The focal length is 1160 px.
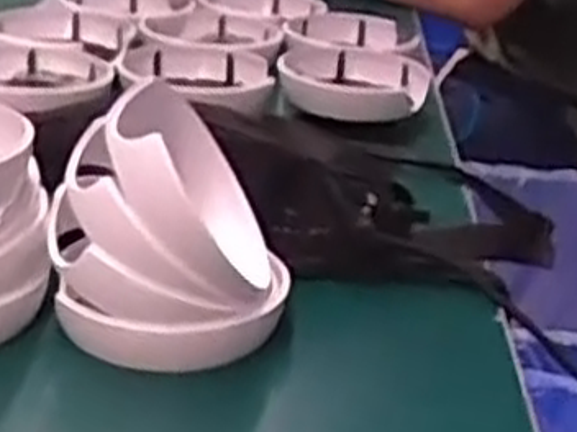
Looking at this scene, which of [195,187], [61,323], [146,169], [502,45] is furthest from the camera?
[502,45]

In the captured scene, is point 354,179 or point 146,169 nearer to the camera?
point 146,169

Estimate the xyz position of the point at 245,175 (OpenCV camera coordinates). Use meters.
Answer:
(-0.024, -0.022, 0.640)

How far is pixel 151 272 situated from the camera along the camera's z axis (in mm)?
525

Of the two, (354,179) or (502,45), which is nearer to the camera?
(354,179)

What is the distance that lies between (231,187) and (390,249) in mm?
100

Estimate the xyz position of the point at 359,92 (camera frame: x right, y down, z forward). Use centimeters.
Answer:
(5.6, -9.7, 90.9)

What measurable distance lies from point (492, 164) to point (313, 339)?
807mm

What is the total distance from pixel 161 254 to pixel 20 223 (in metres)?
0.077

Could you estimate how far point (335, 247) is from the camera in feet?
2.097

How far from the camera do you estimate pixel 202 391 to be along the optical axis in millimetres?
530

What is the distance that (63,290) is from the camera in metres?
0.556

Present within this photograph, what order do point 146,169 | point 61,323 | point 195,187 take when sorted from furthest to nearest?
1. point 195,187
2. point 61,323
3. point 146,169

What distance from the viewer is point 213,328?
1.769 feet

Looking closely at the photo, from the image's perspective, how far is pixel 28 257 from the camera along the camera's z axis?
0.563 meters

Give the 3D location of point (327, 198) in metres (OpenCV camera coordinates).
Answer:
(0.021, -0.009, 0.641)

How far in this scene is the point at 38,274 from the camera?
564mm

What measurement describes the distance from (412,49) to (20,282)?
0.558 meters

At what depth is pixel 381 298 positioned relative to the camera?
0.636m

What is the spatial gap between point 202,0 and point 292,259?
514mm

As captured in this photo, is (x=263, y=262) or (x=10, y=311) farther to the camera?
(x=263, y=262)

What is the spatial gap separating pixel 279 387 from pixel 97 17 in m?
0.583

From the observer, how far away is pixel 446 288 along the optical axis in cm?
64.1
